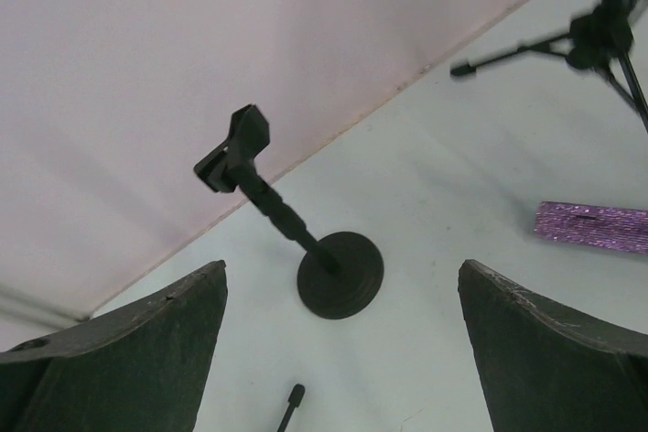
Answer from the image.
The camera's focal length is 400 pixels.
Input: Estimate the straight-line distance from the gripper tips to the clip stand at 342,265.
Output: Measured at the fingertips, my distance to the clip stand at 342,265 is 0.316 m.
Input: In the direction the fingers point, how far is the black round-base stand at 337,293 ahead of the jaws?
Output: The black round-base stand at 337,293 lies ahead of the gripper tips, along the gripper axis, by 0.145 m.
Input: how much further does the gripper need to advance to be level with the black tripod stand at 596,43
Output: Ignoring sideways offset, the black tripod stand at 596,43 is ahead of the fingertips along the gripper's axis by 0.196 m.
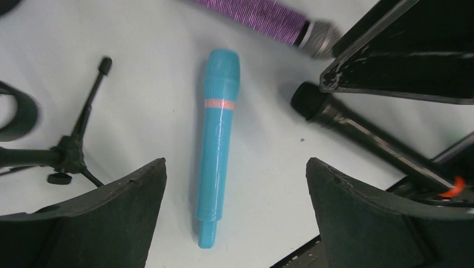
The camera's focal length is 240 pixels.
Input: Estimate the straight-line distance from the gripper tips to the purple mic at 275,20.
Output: Measured at the fingertips, my distance to the purple mic at 275,20 is 0.221 m.
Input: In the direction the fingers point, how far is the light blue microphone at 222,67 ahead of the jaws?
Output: The light blue microphone at 222,67 lies ahead of the gripper tips, along the gripper axis, by 0.154 m.
